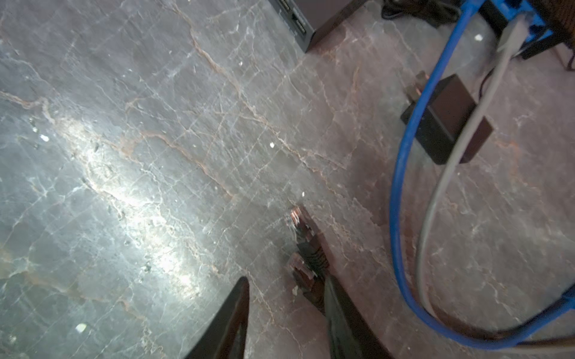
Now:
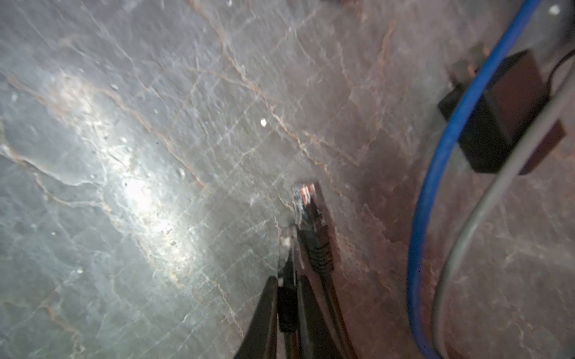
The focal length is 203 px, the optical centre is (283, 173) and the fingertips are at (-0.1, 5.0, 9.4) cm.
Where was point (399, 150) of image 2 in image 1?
[375, 153]
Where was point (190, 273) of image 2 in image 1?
[227, 264]
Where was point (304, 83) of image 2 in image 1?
[299, 113]
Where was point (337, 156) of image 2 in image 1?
[329, 163]
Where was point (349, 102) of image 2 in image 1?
[334, 123]
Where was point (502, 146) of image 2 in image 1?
[447, 143]
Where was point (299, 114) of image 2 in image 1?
[298, 136]
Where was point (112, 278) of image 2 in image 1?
[170, 274]
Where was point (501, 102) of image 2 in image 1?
[441, 112]
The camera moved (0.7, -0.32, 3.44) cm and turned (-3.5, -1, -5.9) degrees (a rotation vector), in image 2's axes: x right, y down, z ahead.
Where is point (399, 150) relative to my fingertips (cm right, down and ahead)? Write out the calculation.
Same point in image 1: (375, 153)
Lens distortion: small
Without the rotation = (375, 153) rotated by (3.5, 1, 5.9) degrees = (382, 150)
Disparity in x = 382 - 399 = -17 px
Pixels from centre = 382 - 283 = 99 px
Depth = (focal length · move right - pixels from centre · move ahead) / disparity = (203 · 0.7 - 99 · 3.44) / (-17) = (142.1 - 340.56) / (-17) = -198.46 / (-17) = 11.7 cm
Right of the camera = (x - centre x) · depth / focal length = (399 - 283) · 11.7 / 203 = 6.7 cm
Down from the camera = (y - centre y) · depth / focal length = (150 - 173) · 11.7 / 203 = -1.3 cm
Offset = (right, down, depth) - fingertips = (6.7, -1.3, 11.7) - (-0.1, 5.0, 9.4) = (6.8, -6.3, 2.3) cm
Would the fingertips close on that exact spot? no
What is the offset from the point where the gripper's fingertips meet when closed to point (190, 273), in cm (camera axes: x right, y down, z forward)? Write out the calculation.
Same point in image 1: (227, 264)
Lens distortion: small
Without the rotation = (227, 264) rotated by (3.5, 1, 5.9) degrees = (224, 243)
Disparity in x = 224 - 190 = 34 px
Pixels from centre = 224 - 283 = -59 px
Depth = (focal length · move right - pixels from centre · move ahead) / disparity = (203 · 0.7 - (-59) · 3.44) / 34 = (142.1 - (-202.96)) / 34 = 345.06 / 34 = 10.1 cm
Right of the camera ≈ -4.7 cm
Down from the camera ≈ 4.7 cm
Offset = (right, down, depth) - fingertips = (-4.7, 4.7, 10.1) - (-0.1, 5.0, 9.4) = (-4.6, -0.3, 0.7) cm
Would the fingertips close on that exact spot? maybe
